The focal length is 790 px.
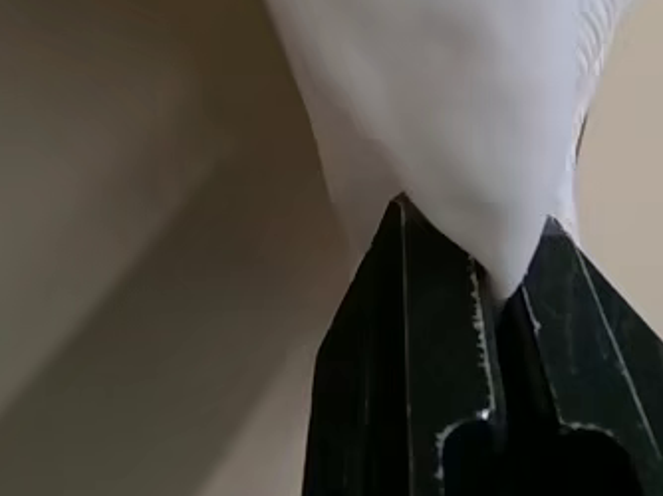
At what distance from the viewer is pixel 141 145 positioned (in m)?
0.083

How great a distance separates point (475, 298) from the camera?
6.6cm

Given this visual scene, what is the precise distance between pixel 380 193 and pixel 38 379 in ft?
0.133

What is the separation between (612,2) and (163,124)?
0.225 ft

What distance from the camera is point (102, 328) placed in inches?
3.42

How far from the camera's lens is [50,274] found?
82mm

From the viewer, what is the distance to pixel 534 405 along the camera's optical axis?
2.45 inches

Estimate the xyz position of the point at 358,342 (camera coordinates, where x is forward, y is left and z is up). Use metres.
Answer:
(0.067, -0.002, -0.008)

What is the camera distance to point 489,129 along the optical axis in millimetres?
66

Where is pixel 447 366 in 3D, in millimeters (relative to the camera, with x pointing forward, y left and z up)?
(62, -9, -9)

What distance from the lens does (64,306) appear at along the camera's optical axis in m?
0.084

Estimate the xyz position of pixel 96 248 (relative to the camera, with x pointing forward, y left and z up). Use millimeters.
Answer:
(84, 24, 0)

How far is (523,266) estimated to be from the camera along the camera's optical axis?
0.067 meters

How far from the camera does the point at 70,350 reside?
0.282 feet
